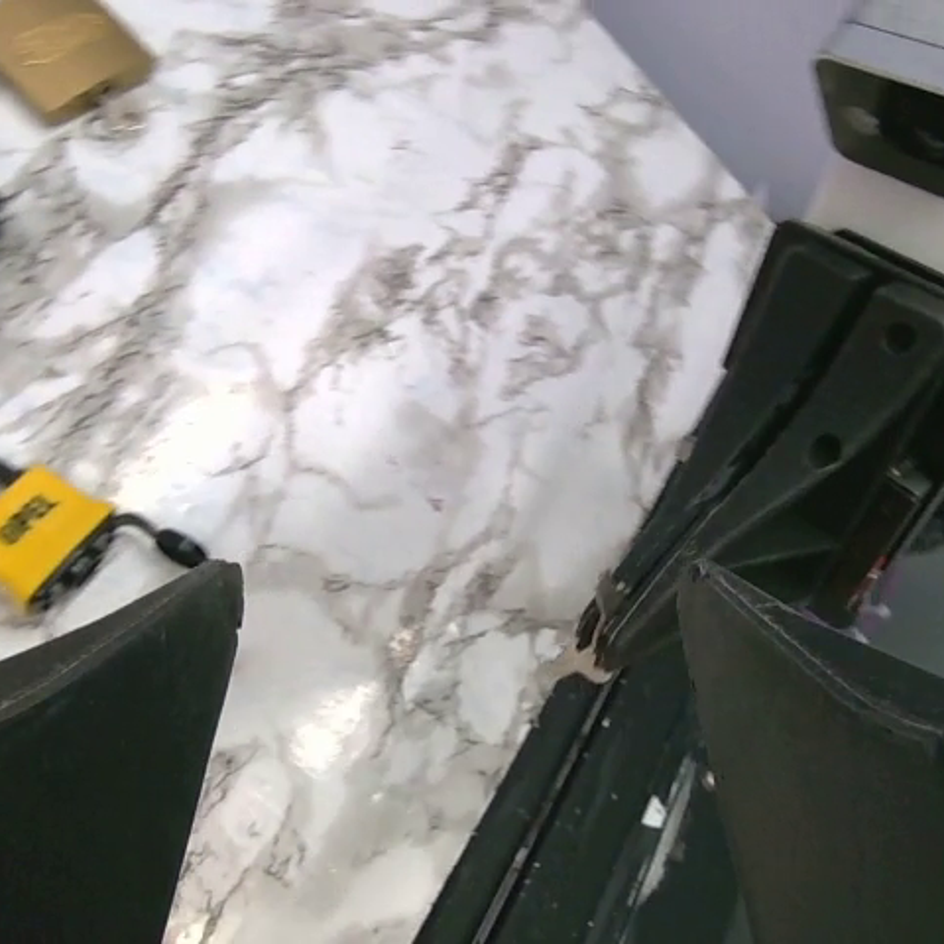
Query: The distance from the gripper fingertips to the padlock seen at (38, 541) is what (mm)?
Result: 204 millimeters
